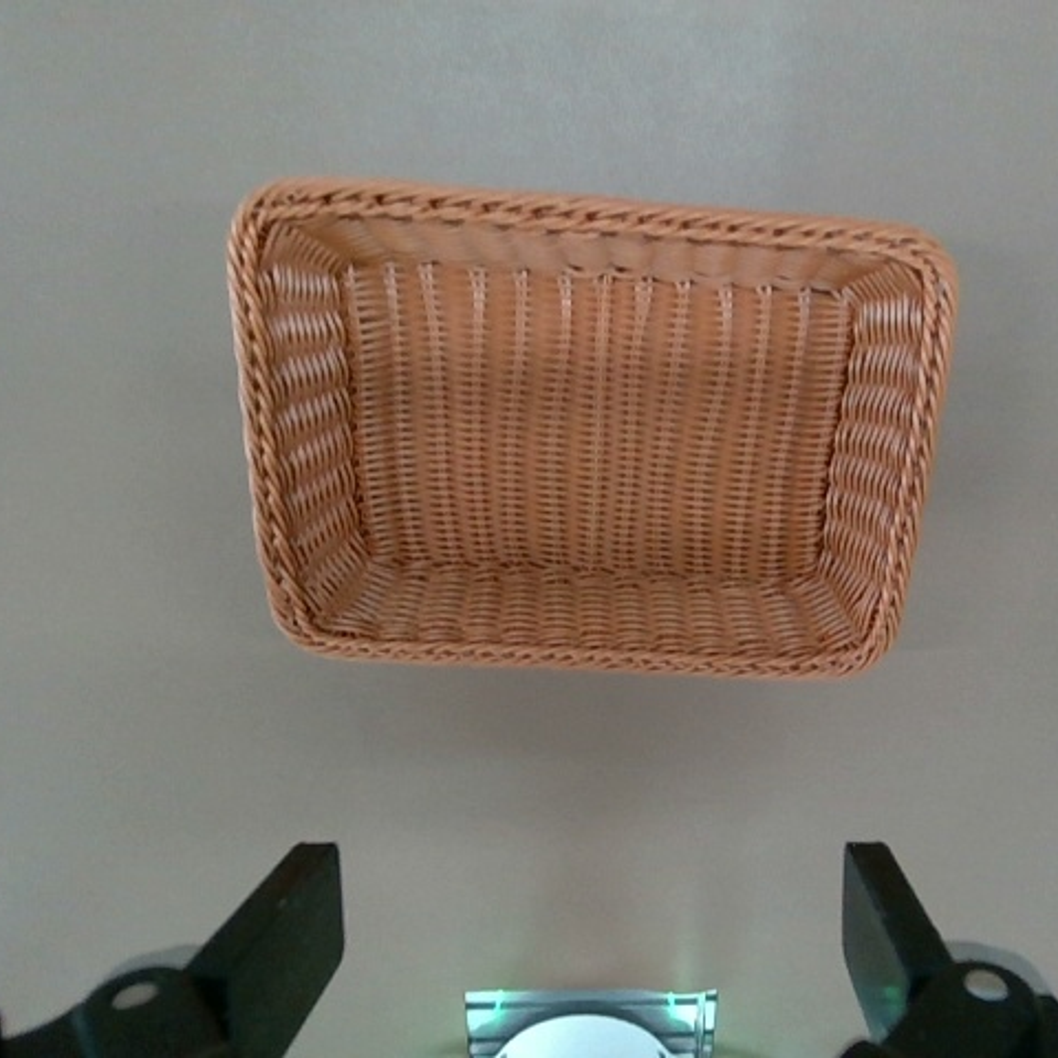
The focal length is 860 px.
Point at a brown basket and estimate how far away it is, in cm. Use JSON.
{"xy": [560, 430], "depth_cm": 48.2}
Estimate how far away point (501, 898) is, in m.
0.612
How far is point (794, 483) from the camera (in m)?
0.501
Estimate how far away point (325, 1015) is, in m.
0.648
